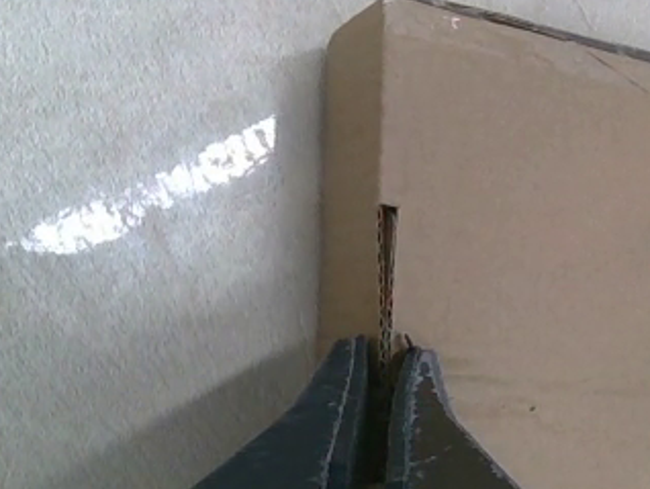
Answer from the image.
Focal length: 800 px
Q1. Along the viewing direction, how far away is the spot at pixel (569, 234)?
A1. 16.0 cm.

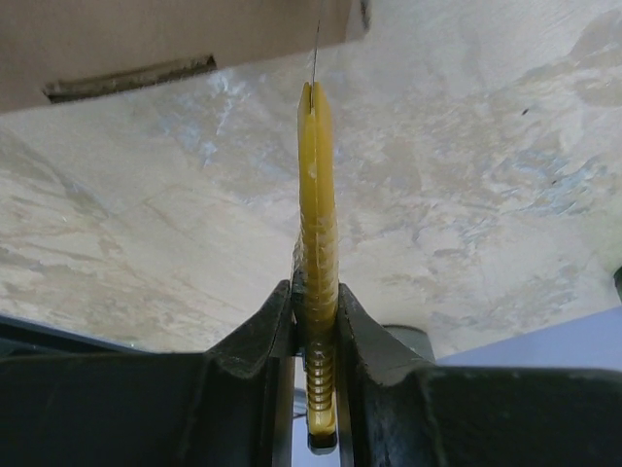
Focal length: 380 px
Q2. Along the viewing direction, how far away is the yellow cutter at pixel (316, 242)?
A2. 10.8 cm.

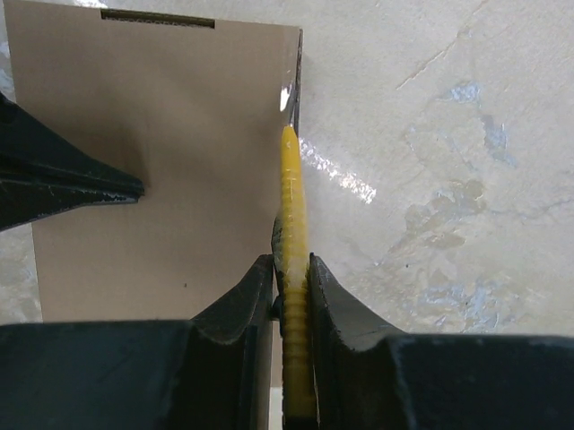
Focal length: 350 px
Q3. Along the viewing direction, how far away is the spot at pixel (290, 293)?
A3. 11.4 cm.

